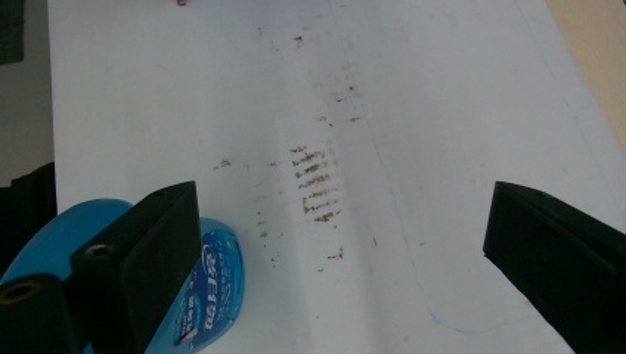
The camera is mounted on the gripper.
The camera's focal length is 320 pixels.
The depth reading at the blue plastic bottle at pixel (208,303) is 198 millimetres.
